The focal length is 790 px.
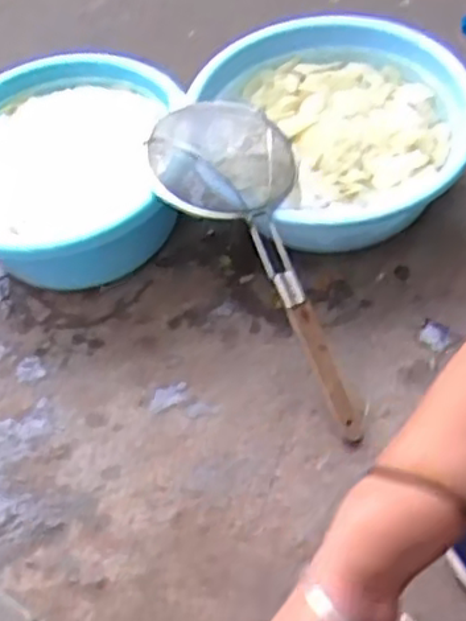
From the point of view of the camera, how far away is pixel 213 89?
3.761 feet

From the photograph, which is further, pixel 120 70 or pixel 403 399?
pixel 120 70

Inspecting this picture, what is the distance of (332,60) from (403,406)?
0.546m

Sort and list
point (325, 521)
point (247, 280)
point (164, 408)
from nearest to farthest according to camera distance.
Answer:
point (325, 521)
point (164, 408)
point (247, 280)

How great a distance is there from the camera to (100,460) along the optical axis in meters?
0.931

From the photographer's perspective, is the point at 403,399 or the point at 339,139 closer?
the point at 403,399

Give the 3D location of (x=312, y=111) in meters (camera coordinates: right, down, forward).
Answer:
(0.117, -0.293, 1.137)

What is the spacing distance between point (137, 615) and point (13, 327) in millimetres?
418

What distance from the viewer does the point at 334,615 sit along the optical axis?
0.403 m

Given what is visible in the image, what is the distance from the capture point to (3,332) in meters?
1.063

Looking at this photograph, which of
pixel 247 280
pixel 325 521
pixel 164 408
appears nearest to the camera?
pixel 325 521

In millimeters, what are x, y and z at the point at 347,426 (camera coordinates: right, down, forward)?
(132, 132, 908)

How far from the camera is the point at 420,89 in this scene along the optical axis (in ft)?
3.631

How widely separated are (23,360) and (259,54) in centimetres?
54.1

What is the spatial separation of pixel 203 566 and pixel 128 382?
24.0 cm

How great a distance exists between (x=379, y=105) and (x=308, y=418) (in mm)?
459

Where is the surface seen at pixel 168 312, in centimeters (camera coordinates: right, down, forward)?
(-8.4, 0.2, 103.9)

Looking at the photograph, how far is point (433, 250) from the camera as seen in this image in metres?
1.058

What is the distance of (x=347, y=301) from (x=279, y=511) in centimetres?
28.4

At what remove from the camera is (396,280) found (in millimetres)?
1032

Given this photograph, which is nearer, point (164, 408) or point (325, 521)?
point (325, 521)

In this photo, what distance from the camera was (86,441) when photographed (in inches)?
37.17

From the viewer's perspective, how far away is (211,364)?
99.8 cm
